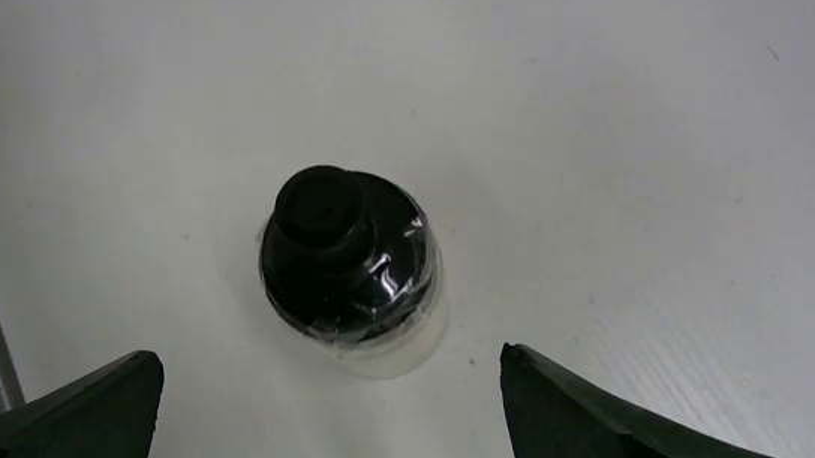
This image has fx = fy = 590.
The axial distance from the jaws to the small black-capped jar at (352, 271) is 3 centimeters.
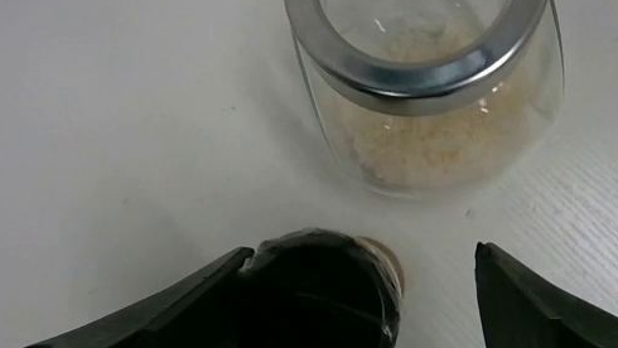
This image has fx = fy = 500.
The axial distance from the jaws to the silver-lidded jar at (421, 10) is 13 centimeters.
